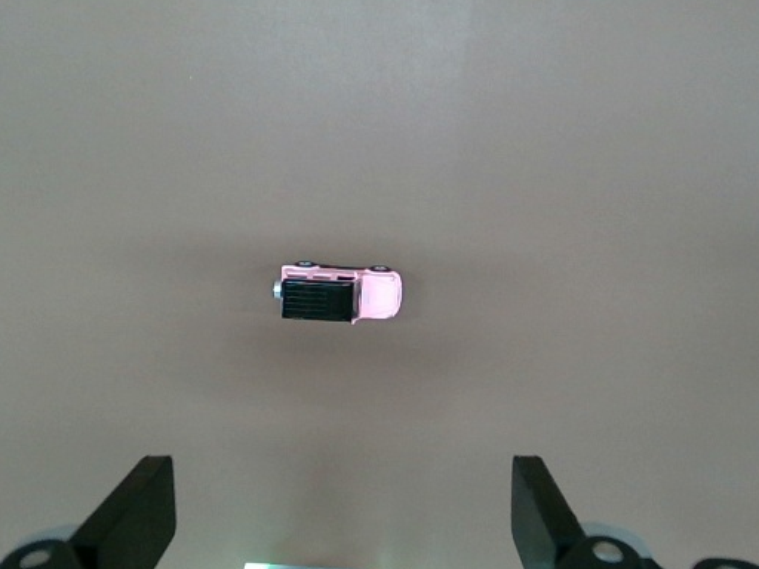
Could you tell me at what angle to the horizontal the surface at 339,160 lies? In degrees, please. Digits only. 0
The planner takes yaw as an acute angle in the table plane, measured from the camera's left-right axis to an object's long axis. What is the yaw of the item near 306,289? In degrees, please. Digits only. 5
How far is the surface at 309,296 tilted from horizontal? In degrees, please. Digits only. 0
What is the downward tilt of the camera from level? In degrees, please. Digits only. 74
